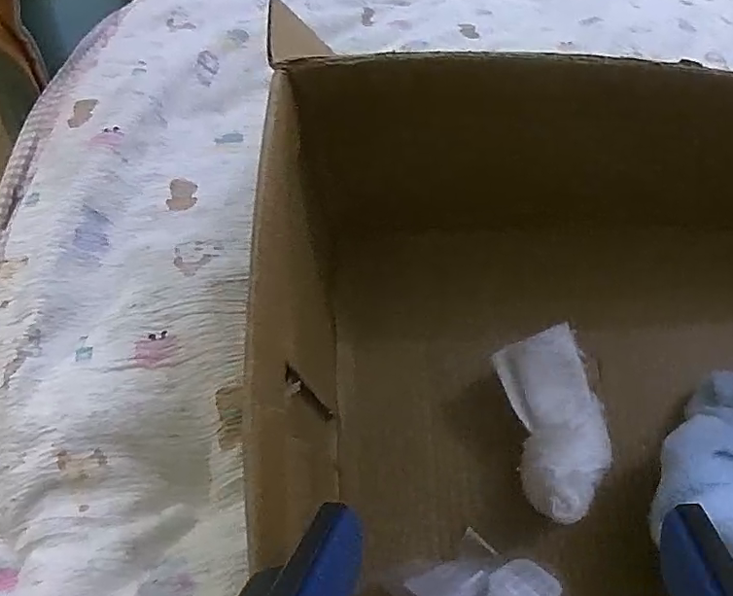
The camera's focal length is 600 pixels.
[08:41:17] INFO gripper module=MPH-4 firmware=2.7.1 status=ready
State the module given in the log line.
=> MPH-4
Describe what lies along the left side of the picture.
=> It is a pale, crinkled cloth printed with small colourful figures.
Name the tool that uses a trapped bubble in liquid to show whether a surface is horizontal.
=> A spirit level
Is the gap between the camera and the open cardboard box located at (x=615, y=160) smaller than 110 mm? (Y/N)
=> N
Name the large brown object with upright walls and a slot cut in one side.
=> It is an open cardboard box.
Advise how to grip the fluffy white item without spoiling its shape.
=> Close the jaws gently around its middle, since it looks soft and easily squashed.
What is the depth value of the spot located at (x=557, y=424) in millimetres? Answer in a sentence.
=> The depth is 198 mm.
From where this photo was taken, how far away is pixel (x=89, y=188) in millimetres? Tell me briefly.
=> About 324 mm from the camera.
